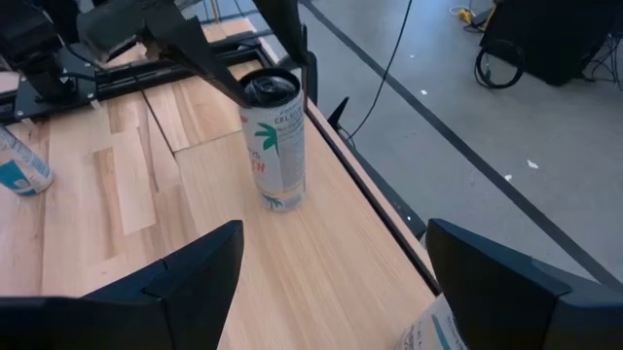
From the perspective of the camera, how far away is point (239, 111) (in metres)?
0.264

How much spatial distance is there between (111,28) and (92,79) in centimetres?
49.9

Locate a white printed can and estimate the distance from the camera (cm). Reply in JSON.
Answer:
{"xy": [274, 141], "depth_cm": 27.8}

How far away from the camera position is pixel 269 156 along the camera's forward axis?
29.2cm

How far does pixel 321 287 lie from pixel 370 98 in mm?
1736

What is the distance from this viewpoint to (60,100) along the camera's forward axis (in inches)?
21.12

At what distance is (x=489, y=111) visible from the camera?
1.825 meters

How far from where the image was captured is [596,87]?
6.394 ft

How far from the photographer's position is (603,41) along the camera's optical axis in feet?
5.698

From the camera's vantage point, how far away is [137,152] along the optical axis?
493 millimetres

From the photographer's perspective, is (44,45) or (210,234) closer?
(210,234)

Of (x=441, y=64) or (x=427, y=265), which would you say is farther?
(x=441, y=64)

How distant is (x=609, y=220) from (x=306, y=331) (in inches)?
67.60

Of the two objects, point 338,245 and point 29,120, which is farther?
point 29,120

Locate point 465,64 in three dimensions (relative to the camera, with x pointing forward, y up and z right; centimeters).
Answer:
(212.5, 76.3, 106.9)

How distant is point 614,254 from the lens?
1279mm

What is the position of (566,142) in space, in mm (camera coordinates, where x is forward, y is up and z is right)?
(1665, 183, 1376)

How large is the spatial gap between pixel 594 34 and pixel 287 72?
2.195m
